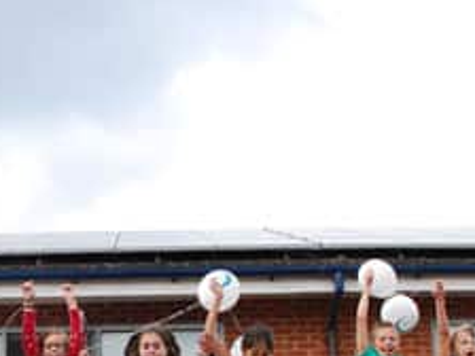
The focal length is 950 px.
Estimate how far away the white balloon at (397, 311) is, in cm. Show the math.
Edge pixels: (379, 313), (420, 313)
Actual span ≈ 30.3 cm
Span in pixels = 420 - 379 = 41 px
Depth = focal length * actual span / span in pixels = 950 * 30.3 / 41 = 702.1 cm
